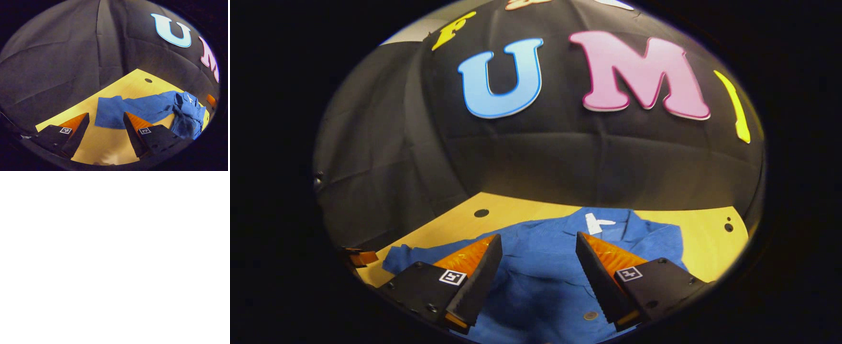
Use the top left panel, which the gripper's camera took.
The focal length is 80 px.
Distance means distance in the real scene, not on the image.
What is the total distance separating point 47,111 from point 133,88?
0.746 meters

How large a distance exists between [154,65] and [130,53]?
8.68 inches

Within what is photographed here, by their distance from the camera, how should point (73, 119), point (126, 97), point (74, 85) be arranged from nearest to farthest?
point (73, 119)
point (126, 97)
point (74, 85)

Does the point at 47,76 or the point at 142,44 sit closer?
the point at 47,76

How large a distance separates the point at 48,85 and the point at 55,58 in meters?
0.236

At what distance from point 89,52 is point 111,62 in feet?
0.778

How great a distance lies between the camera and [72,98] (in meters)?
0.613

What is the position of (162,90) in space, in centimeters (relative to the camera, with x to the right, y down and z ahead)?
(28.4, 2.8, 37.2)

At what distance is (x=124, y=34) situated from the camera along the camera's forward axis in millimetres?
500

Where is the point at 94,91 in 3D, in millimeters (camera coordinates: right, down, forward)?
(-197, 72, 774)

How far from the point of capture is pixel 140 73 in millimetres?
531

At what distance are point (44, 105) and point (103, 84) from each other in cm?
65.3

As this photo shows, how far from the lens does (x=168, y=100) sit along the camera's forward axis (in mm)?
301

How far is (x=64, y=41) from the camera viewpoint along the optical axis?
14.53 inches

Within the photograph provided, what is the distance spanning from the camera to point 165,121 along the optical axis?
0.663 feet

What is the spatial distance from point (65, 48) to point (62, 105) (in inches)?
21.67

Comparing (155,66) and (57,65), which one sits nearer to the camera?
(57,65)

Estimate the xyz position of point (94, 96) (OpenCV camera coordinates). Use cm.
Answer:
(-7.6, 5.0, 28.3)

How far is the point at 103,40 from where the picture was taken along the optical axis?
0.549 m

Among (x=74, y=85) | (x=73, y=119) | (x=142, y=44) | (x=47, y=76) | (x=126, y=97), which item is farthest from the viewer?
(x=74, y=85)

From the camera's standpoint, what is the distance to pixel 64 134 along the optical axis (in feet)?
0.177

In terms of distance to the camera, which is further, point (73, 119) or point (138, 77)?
point (138, 77)

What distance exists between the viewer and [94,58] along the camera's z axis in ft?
1.977
